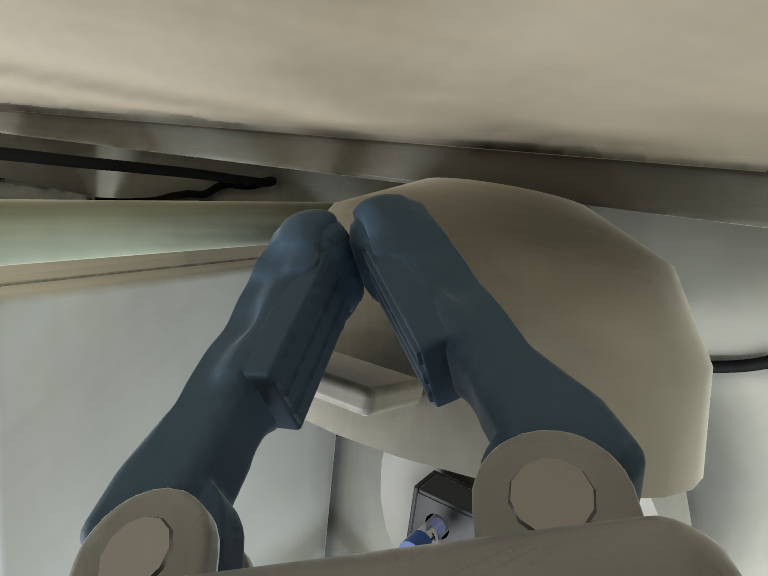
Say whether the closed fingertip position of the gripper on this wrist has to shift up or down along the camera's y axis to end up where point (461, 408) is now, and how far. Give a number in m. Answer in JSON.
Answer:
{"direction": "down", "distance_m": 0.037}

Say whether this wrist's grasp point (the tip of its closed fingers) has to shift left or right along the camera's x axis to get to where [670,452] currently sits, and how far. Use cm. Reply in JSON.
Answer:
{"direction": "right", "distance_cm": 7.7}

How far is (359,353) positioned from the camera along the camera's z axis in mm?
140

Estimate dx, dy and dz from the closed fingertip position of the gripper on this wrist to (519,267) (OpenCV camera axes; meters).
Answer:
(0.039, 0.005, 0.017)

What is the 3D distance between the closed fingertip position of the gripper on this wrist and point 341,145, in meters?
0.148

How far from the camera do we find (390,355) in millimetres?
137

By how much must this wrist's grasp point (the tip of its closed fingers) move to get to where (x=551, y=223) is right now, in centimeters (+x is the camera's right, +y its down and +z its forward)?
(5.0, -0.7, 2.8)

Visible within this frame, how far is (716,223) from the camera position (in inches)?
10.60

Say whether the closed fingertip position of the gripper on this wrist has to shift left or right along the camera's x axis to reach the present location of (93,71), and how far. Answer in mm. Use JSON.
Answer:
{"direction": "left", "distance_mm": 50}

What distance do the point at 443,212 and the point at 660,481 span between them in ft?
0.283

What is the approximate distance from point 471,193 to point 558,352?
56 millimetres

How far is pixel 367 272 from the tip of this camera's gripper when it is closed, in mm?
12

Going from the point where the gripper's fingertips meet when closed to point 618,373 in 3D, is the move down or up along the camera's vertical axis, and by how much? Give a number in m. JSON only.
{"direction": "down", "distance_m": 0.030}

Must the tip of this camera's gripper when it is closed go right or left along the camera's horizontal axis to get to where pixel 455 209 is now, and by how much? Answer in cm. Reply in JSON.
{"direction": "right", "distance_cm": 2.5}

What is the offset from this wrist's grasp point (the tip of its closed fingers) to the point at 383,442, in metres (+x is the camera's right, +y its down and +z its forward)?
(0.006, 0.046, 0.012)

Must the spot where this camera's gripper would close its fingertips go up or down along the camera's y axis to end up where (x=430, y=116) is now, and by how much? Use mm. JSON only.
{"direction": "up", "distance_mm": 28}

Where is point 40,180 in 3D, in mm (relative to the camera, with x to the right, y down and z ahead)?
(-356, -112, 592)

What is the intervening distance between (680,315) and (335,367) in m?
0.097

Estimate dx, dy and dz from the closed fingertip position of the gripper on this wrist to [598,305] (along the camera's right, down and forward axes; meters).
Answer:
(0.058, 0.014, 0.017)

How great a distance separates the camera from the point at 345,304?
0.115 m
